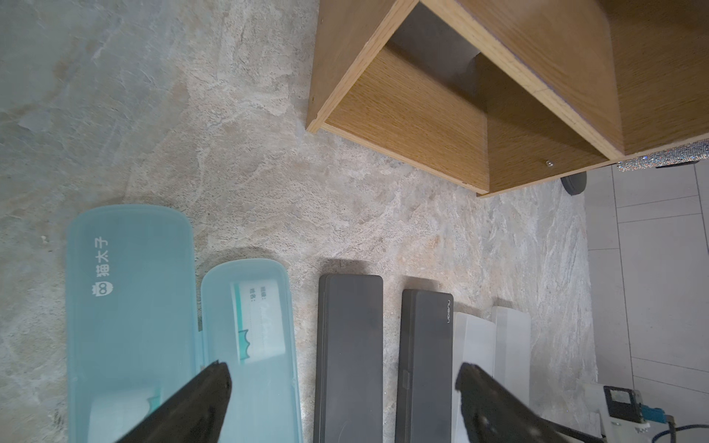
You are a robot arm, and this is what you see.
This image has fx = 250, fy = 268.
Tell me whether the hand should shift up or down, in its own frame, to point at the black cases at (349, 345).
Down
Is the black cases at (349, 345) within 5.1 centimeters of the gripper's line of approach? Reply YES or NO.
NO
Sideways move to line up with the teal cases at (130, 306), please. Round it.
6 inches left
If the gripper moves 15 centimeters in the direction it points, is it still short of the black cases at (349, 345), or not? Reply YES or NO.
NO
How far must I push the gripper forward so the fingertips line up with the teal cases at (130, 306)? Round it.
Approximately 3 inches
